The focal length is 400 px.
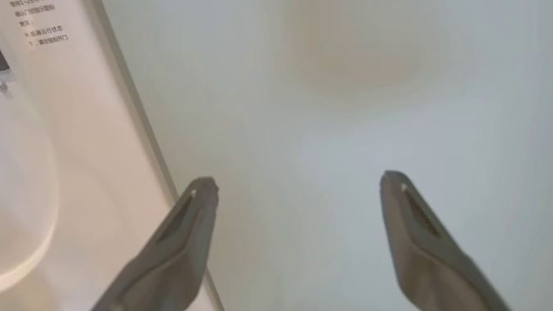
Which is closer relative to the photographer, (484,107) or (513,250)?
(484,107)

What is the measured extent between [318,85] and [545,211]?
0.237 meters

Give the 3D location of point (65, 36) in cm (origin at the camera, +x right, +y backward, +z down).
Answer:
(-14.4, -27.2, -8.1)

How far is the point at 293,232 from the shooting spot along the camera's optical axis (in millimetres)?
366

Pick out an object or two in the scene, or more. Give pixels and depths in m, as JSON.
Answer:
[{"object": "pale cabinet door", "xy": [392, 88], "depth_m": 0.279}]

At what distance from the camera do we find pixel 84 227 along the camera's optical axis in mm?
378

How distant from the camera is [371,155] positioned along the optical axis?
313 millimetres

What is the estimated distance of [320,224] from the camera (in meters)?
0.358

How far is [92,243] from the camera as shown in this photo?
1.276 feet

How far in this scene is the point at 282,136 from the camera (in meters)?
0.308

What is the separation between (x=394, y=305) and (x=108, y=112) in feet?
1.103

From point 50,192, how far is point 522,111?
40.4 cm

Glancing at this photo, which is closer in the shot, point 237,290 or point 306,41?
point 306,41

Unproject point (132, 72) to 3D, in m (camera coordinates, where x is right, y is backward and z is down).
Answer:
(-0.102, -0.285, -0.059)

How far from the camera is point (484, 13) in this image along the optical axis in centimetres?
24.5

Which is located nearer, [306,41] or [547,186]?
[306,41]

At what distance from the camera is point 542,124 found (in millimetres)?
288
